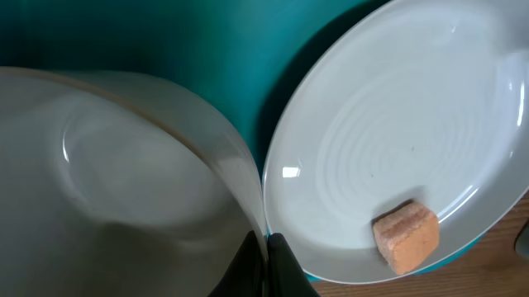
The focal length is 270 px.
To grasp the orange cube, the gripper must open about 4.2 centimetres.
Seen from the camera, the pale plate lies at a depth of 16.3 centimetres.
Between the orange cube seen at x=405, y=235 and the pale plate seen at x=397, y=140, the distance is 6.2 centimetres.
